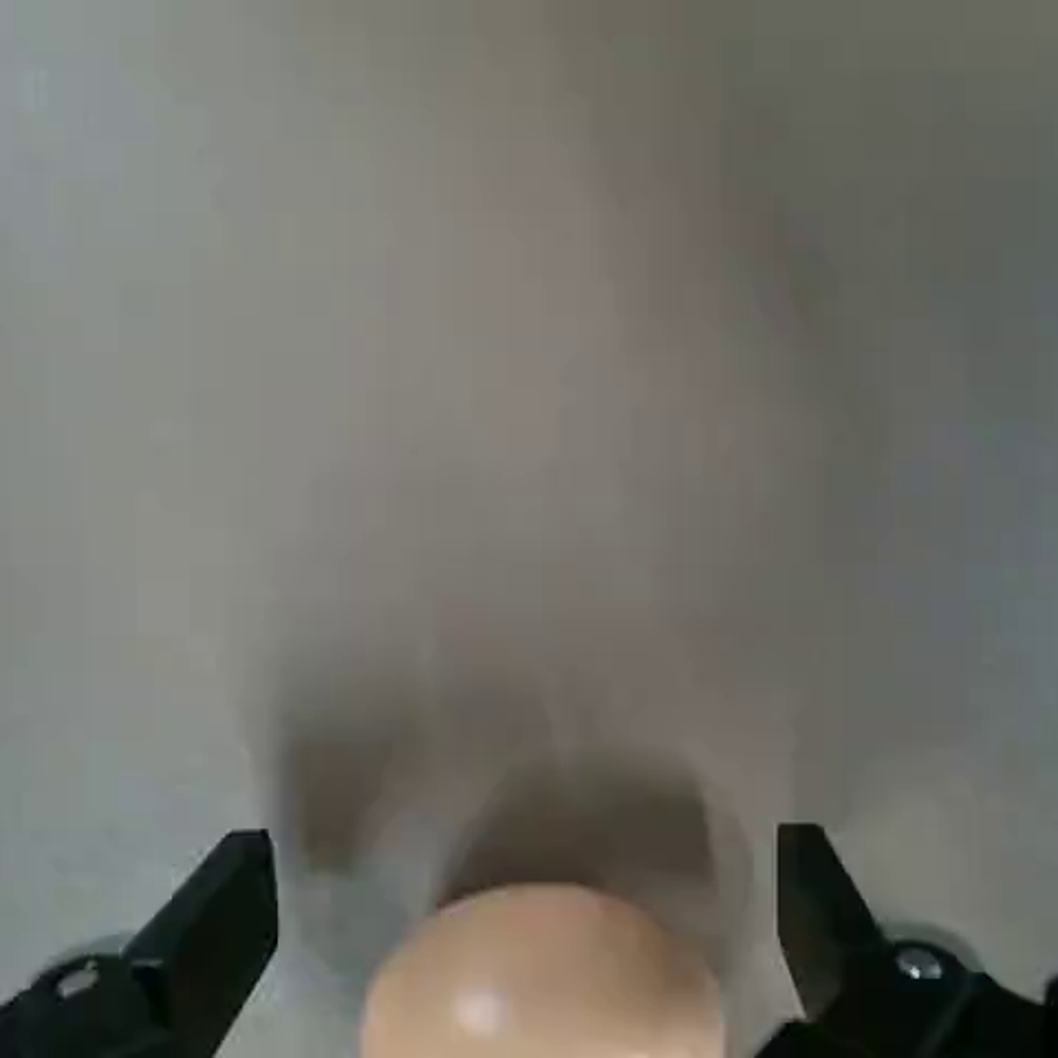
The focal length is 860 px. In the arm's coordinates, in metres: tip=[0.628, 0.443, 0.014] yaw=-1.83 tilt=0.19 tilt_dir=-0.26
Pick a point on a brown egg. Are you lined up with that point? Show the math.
Brown egg: pixel (525, 970)
Where the gripper would land: (533, 829)
Gap right in the picture ≈ -0.001 m
Gap up in the picture ≈ -0.014 m
Picture right, in the arm's axes = (cos(yaw), sin(yaw)) = (cos(-1.83), sin(-1.83)) = (-0.256, -0.967)
Picture up, in the arm's axes = (-sin(yaw), cos(yaw)) = (0.967, -0.256)
Move = gap right * picture right + gap up * picture up = -0.001 * (-0.256, -0.967) + (-0.014) * (0.967, -0.256) = (-0.013, 0.005) m
Target = tip + move = (0.628, 0.443) + (-0.013, 0.005) = (0.615, 0.448) m
Distance to move = sqrt((-0.013)^2 + 0.005^2) = 0.014 m
Lined up (within 0.02 m)? 0.014 < 0.02, so yes
